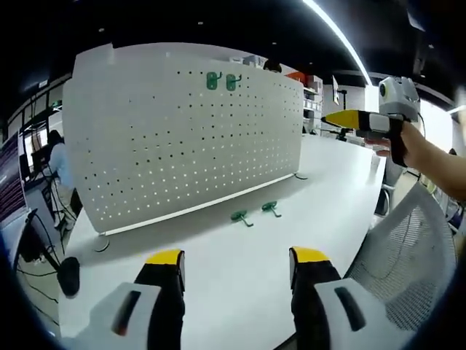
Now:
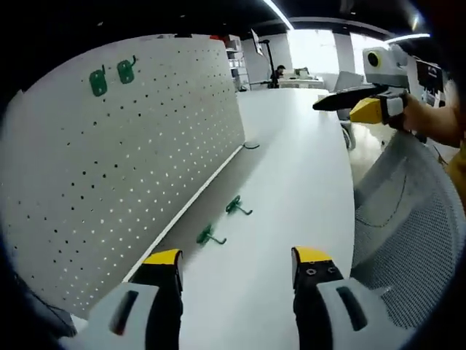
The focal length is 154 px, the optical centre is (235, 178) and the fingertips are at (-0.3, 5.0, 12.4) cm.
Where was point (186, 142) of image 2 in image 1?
[254, 149]
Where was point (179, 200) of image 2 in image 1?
[231, 188]
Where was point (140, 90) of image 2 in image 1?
[237, 99]
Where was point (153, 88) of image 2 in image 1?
[245, 101]
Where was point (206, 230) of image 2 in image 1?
[242, 213]
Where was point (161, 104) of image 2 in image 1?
[247, 115]
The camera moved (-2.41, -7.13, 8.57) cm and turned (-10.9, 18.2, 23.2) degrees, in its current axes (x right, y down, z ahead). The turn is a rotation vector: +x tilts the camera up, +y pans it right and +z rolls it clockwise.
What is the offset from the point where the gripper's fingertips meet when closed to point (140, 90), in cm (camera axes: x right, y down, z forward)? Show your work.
Match in image 1: (237, 99)
Lens distortion: too large to triangulate
Depth by eye: about 19.2 cm
Right of the camera: about -15.9 cm
Down from the camera: about -14.7 cm
From the fingertips = (right, down, depth) - fingertips = (-15.9, -14.7, 19.2) - (-0.3, 5.0, 12.4) = (-15.6, -19.7, 6.8) cm
Is that point where the fingertips would close? no
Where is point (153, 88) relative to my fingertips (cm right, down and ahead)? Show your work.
Match in image 1: (245, 101)
Lens distortion: too large to triangulate
Depth by eye: about 21.1 cm
Right of the camera: about -14.6 cm
Down from the camera: about -15.9 cm
From the fingertips = (right, down, depth) - fingertips = (-14.6, -15.9, 21.1) - (-0.3, 5.0, 12.4) = (-14.3, -20.9, 8.7) cm
Is that point where the fingertips would close? no
